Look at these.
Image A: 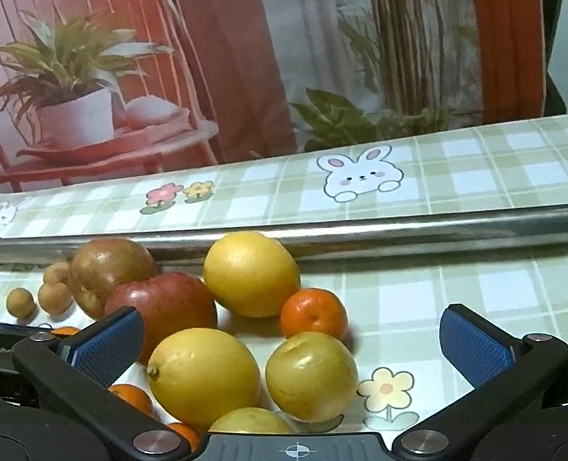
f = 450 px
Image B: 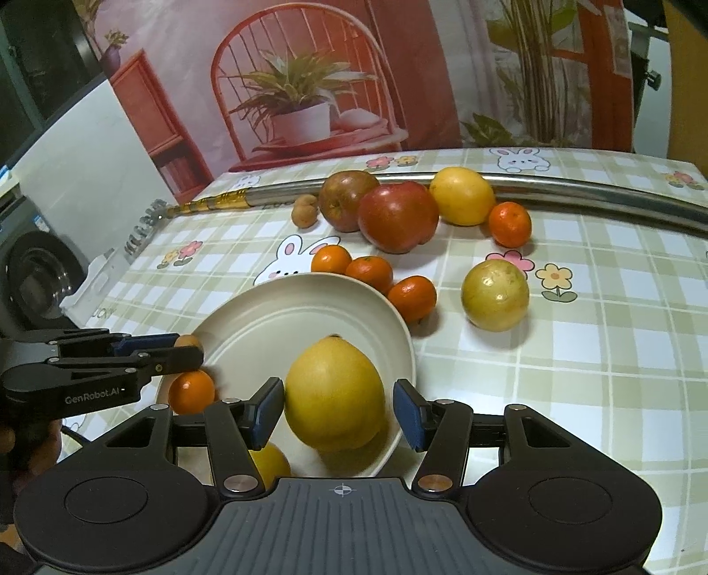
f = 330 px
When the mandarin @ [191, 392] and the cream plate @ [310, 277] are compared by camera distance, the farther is the cream plate.
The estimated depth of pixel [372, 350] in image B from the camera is 22 centimeters.
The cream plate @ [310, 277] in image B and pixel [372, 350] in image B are 8 centimeters apart.
